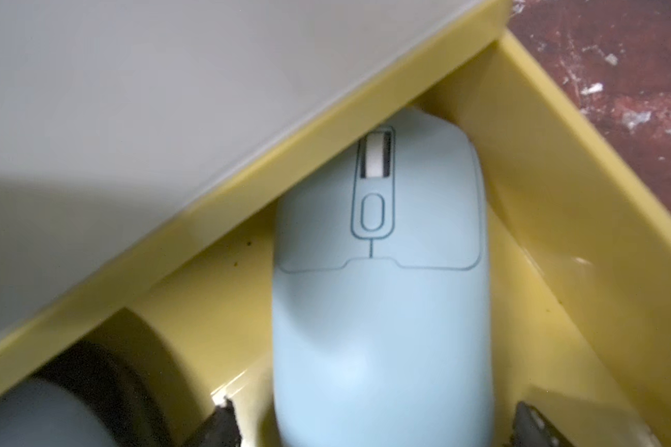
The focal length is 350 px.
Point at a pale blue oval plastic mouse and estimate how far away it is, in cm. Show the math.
Pixel: (381, 330)
Endpoints: (272, 326), (490, 319)
Apparent size = sqrt((490 - 272)^2 + (326 - 319)^2) = 218 px
True size ≈ 5.2 cm
Distance = focal length * true size / apparent size = 350 * 5.2 / 218 = 8.3 cm
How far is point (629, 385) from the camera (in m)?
0.097
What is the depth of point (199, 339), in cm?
12.0
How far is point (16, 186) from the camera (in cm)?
4.4
